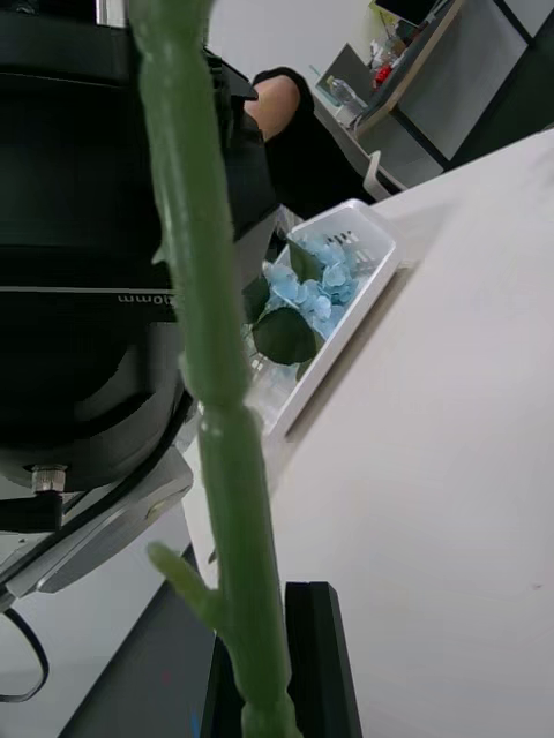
gripper opening for the dark leaf at (287, 337) (centimetres)	8.4
